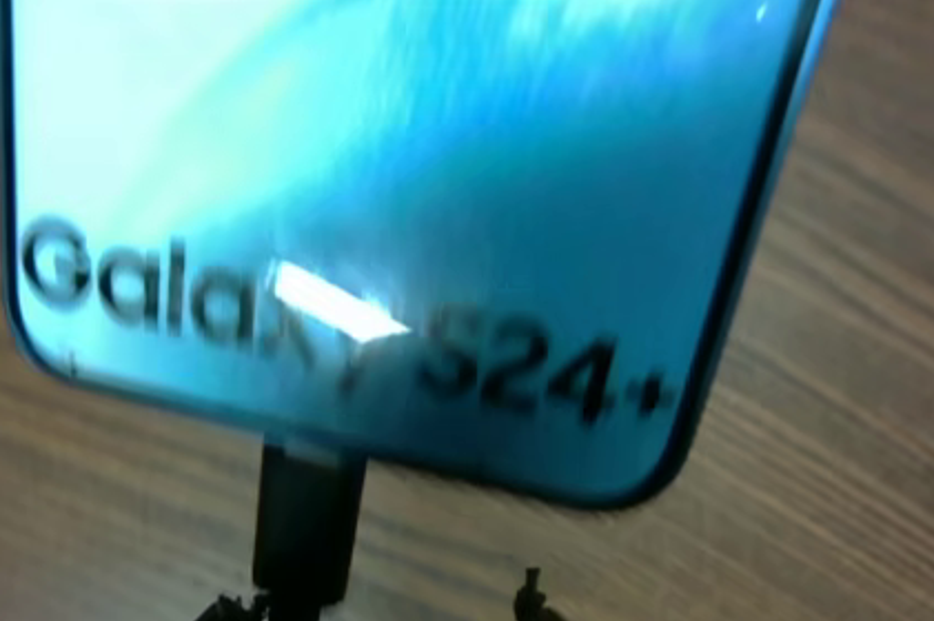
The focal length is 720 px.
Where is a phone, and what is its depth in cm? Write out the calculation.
Position in the image: (384, 196)
Endpoints: (5, 245), (750, 245)
Span in pixels = 750 - 5 = 745 px
Actual span ~ 7.5 cm
Depth = focal length * actual span / span in pixels = 720 * 7.5 / 745 = 7.2 cm
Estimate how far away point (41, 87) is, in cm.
7.2
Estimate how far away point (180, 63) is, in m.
0.068
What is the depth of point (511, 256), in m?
0.067
